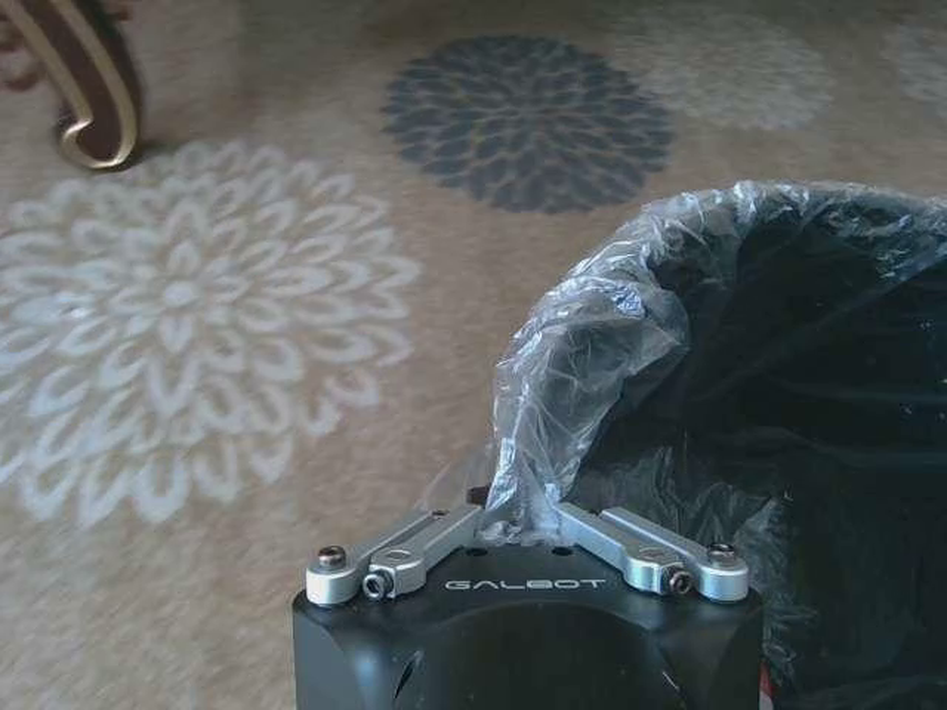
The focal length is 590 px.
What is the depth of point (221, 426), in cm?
48.3
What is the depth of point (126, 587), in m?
0.41
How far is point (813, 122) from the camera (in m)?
0.79
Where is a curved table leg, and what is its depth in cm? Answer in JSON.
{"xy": [92, 89], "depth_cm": 56.3}
